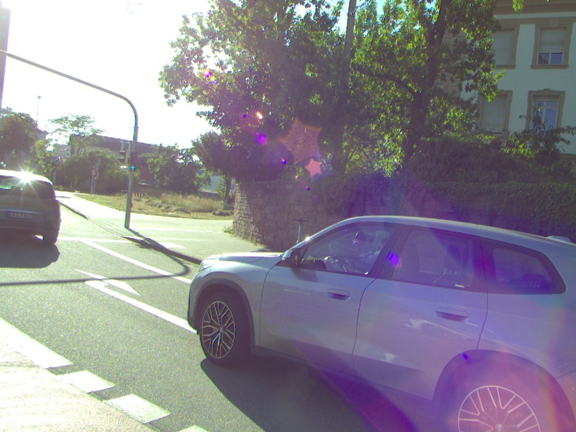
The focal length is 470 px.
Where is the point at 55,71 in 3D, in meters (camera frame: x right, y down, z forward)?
(-8.35, -5.02, 18.12)

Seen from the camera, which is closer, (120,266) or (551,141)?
(120,266)

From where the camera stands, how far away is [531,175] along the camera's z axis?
1024cm

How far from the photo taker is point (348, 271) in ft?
14.5

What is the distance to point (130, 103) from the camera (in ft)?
67.5

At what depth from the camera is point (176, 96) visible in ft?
50.6

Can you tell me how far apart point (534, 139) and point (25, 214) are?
1254 centimetres

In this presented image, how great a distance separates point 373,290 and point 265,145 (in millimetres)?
15035

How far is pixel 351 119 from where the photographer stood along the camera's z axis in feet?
47.4

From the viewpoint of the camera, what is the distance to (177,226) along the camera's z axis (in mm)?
24776

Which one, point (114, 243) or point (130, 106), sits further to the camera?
point (130, 106)

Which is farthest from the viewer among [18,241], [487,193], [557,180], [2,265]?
[18,241]

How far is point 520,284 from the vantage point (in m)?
3.12

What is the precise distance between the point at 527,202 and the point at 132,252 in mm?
10014

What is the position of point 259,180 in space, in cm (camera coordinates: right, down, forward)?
(-118, -148, 2082)

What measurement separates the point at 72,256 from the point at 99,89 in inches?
412

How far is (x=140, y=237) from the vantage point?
1750 cm

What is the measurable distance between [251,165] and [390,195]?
30.1 feet

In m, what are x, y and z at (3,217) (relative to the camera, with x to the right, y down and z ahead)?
(-6.25, 0.03, 11.15)

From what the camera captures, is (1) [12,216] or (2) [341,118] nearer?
(1) [12,216]

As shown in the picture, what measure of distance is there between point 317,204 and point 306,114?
3655 millimetres

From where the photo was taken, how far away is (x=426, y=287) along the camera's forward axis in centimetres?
338

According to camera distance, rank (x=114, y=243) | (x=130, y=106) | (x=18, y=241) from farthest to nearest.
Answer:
(x=130, y=106) → (x=114, y=243) → (x=18, y=241)
